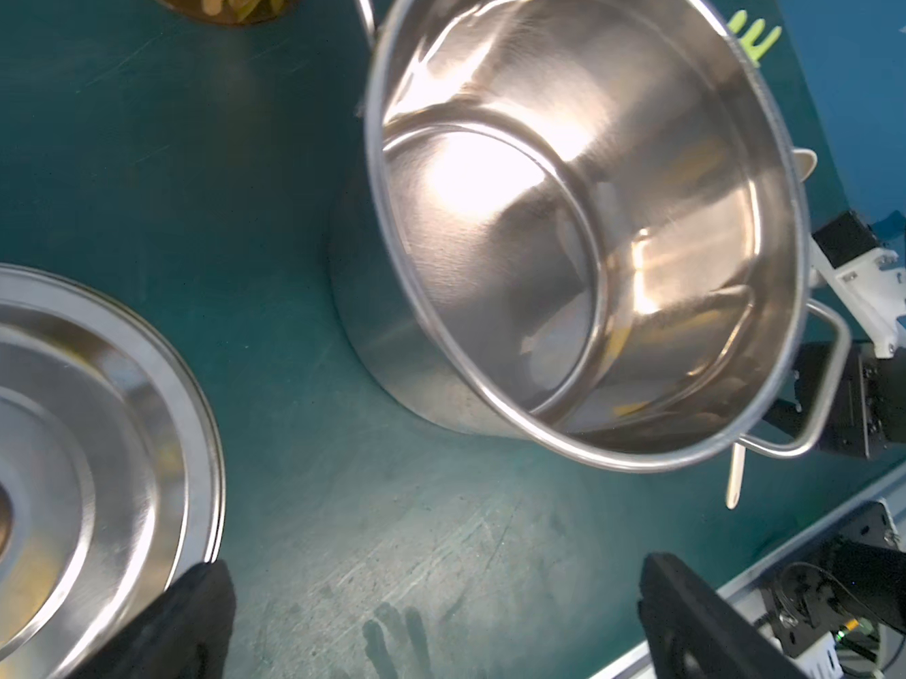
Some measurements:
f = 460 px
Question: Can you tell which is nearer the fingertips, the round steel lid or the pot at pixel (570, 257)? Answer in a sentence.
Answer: Closer one's the round steel lid.

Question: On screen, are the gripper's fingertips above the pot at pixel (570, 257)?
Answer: No.

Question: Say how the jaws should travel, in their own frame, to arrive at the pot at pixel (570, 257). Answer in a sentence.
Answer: Go 0.117 m to the right, 0.067 m down and 0.310 m forward.

